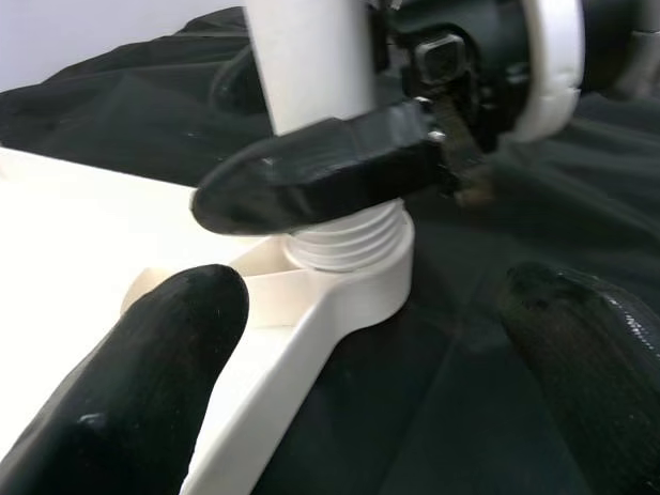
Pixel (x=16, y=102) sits 43 cm from the camera.
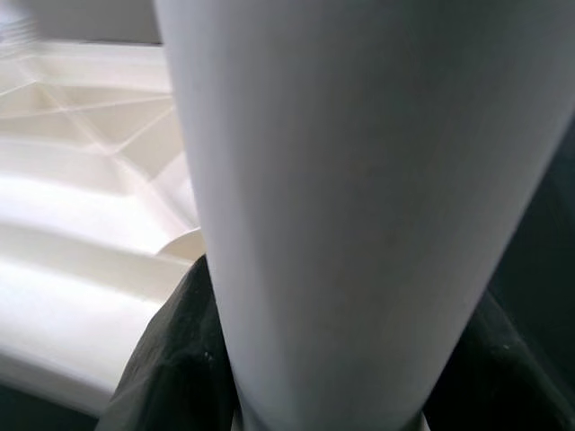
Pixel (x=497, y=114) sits 4 cm from the camera.
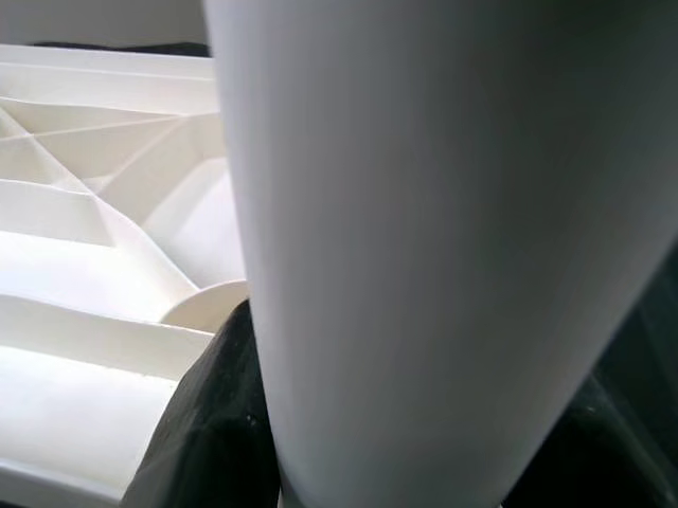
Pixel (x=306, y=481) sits 6 cm from the camera.
